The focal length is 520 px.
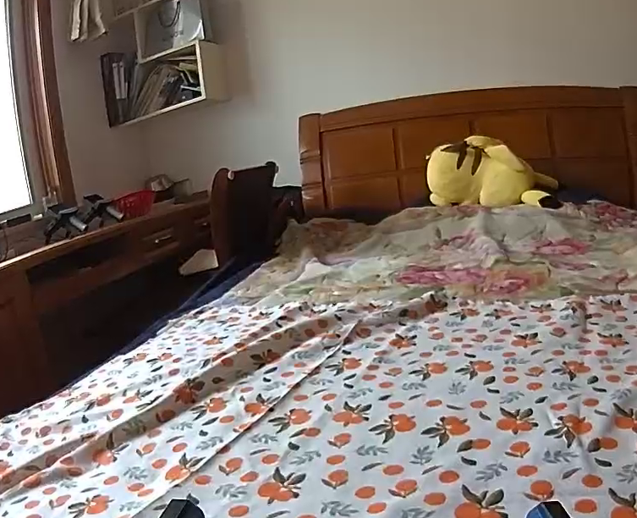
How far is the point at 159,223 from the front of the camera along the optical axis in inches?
76.32

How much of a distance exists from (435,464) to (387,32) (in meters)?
1.95

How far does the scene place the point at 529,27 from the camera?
1.82m

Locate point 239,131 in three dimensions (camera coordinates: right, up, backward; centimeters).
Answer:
(-35.7, 58.4, -230.9)

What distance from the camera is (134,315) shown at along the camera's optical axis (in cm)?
177.5

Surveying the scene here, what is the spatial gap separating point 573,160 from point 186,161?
1.69 meters

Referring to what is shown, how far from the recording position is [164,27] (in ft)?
6.92

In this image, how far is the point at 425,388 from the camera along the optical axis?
1.921 feet

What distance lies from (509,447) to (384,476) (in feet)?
0.39

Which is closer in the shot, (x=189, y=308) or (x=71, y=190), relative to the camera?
(x=189, y=308)

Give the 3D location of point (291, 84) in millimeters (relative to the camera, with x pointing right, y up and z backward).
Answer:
(-127, 765, -2190)

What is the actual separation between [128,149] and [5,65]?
0.75 m

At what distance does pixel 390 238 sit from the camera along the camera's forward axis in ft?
5.43

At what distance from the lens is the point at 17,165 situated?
183.8 centimetres

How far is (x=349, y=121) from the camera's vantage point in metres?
2.08

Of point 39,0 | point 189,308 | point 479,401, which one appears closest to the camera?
point 479,401

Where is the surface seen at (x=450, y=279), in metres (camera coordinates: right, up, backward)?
(0.278, -0.040, -1.086)

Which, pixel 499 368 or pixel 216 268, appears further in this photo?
pixel 216 268

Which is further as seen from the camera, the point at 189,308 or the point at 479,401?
the point at 189,308

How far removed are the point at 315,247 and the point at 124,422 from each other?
1.19 meters

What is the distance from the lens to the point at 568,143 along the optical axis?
5.785 feet

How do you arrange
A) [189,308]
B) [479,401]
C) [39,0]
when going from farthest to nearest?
[39,0]
[189,308]
[479,401]

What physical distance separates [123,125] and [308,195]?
0.94 metres
